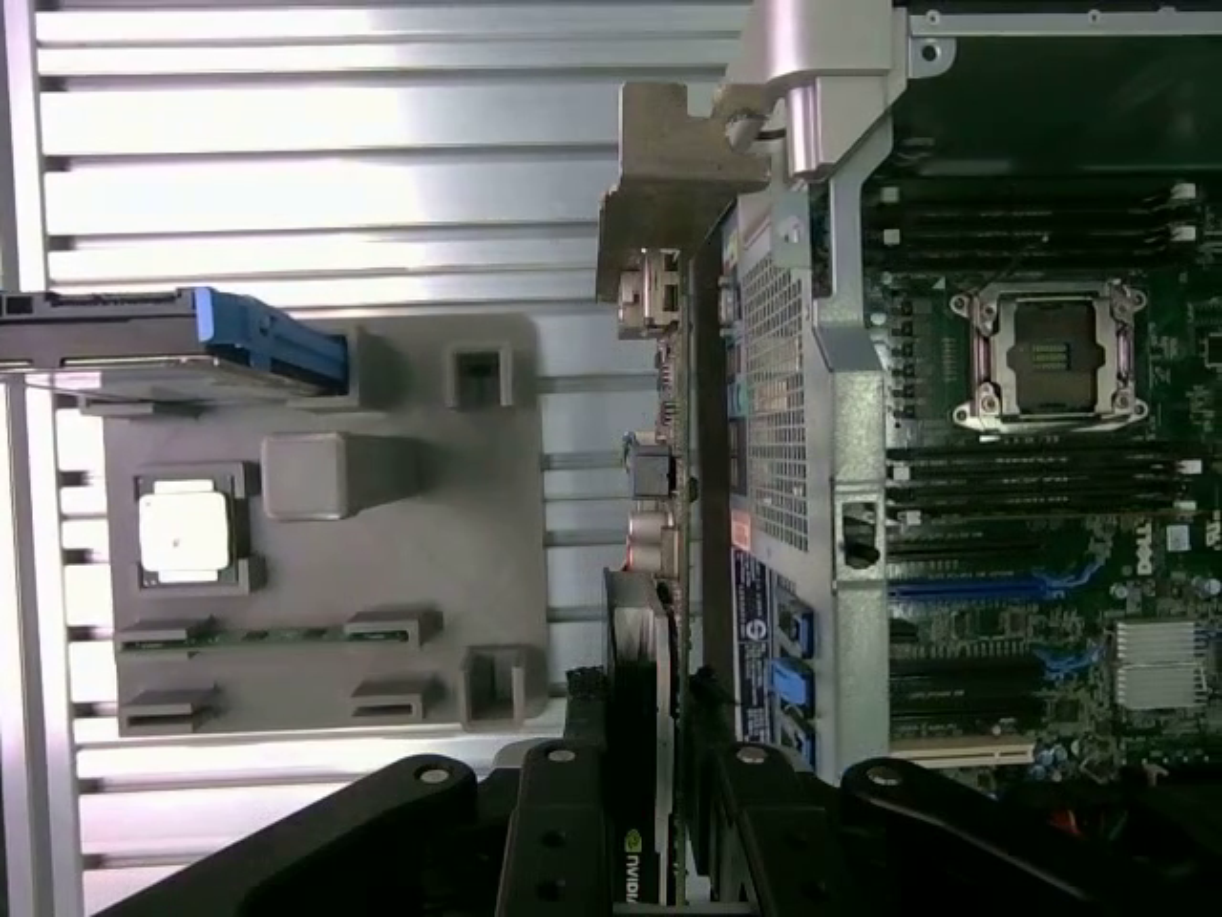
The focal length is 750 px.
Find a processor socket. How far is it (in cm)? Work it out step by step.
Pixel: (1051, 342)
Endpoints: (971, 359), (1134, 356)
Size in the image = √((1134 − 971)² + (359 − 356)²) = 163 px
True size ≈ 8.5 cm
Depth = focal length × true size ÷ size in the image = 750 × 8.5 ÷ 163 = 39.1 cm
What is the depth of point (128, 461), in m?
0.377
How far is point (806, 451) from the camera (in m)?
0.251
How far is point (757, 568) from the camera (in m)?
0.380
